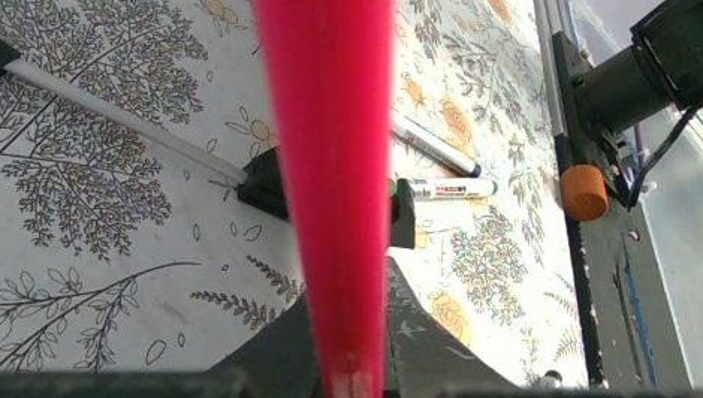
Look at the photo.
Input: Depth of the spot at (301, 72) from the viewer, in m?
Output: About 0.048 metres.
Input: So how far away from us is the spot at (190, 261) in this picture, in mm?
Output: About 203 millimetres.
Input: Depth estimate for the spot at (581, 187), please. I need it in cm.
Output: About 43.8 centimetres.
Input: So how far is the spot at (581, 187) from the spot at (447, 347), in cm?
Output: About 37.8 centimetres.
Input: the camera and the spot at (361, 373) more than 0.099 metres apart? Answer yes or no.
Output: No.
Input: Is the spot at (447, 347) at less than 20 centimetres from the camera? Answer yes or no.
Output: Yes.
